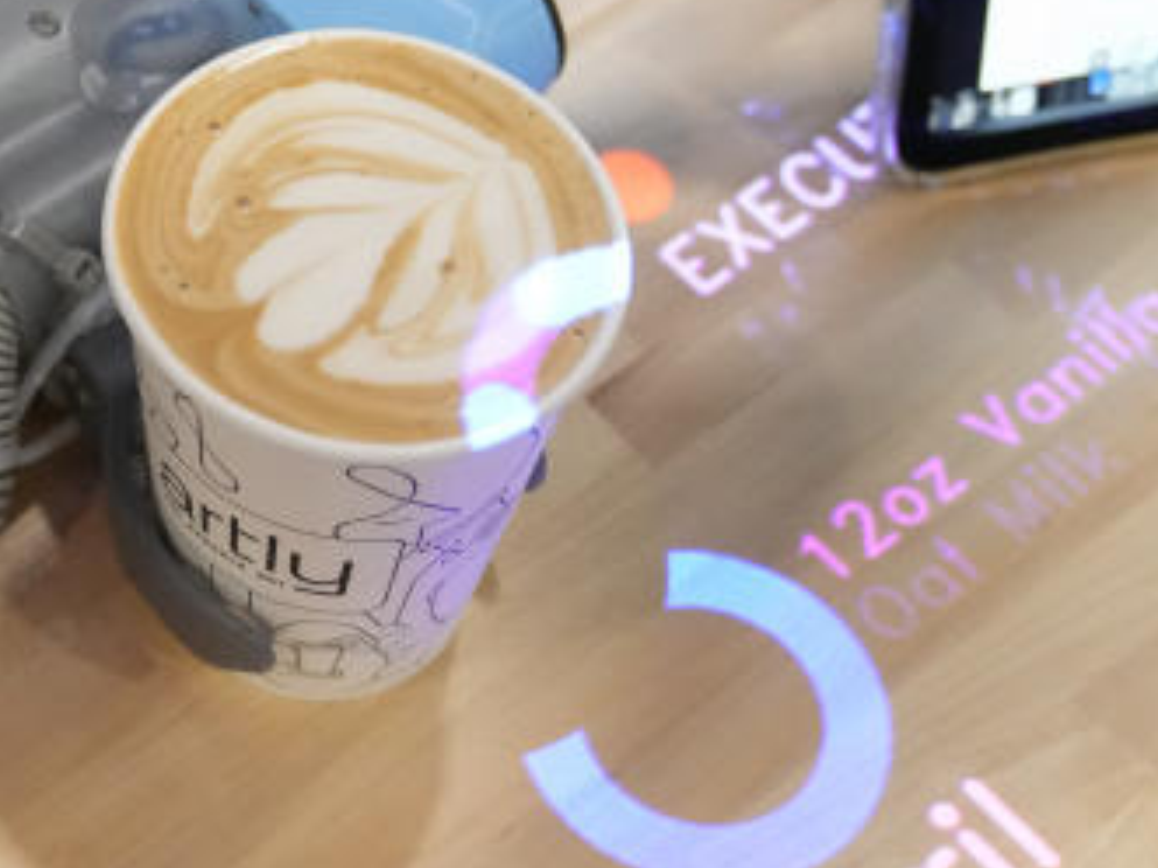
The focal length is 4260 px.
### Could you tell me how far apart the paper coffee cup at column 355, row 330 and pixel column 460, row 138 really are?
The distance of the paper coffee cup at column 355, row 330 from pixel column 460, row 138 is about 46 mm.

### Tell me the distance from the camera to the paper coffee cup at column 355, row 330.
Looking through the camera, the paper coffee cup at column 355, row 330 is about 763 mm away.

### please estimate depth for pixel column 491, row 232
Looking through the camera, pixel column 491, row 232 is about 772 mm away.

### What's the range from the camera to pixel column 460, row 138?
The range from the camera to pixel column 460, row 138 is 784 mm.

